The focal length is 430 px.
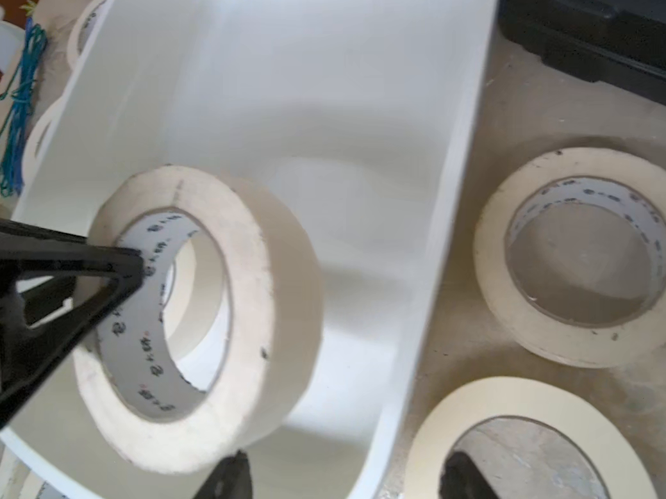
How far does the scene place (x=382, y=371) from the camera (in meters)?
0.289

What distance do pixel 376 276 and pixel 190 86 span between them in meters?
0.277

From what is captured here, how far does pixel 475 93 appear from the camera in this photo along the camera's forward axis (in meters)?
0.220

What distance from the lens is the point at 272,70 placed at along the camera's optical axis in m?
0.400

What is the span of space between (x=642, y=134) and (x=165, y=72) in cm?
40.4

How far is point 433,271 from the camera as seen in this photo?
8.04 inches

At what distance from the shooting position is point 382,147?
334 millimetres

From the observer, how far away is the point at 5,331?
151 mm

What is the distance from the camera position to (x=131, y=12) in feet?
1.263

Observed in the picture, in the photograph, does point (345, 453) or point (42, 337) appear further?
point (345, 453)

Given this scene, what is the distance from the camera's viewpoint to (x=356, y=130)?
347 mm

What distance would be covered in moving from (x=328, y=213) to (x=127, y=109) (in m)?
0.216

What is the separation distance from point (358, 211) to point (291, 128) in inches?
3.97

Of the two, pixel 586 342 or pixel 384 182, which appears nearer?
pixel 586 342

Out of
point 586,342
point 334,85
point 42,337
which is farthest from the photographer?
point 334,85

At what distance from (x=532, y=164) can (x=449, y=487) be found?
21.3cm

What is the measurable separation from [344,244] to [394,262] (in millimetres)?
41

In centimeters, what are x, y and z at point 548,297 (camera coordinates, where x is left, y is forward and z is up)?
(-13.4, 26.8, -2.7)

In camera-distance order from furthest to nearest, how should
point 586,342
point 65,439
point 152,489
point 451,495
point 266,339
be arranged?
point 65,439 > point 152,489 > point 586,342 > point 266,339 > point 451,495

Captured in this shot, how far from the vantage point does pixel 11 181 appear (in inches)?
19.60

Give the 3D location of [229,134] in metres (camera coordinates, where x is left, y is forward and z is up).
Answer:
(0.095, 0.399, 0.100)

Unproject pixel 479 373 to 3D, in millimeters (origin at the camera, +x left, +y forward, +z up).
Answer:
(-92, 271, -72)

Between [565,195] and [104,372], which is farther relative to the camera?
[565,195]
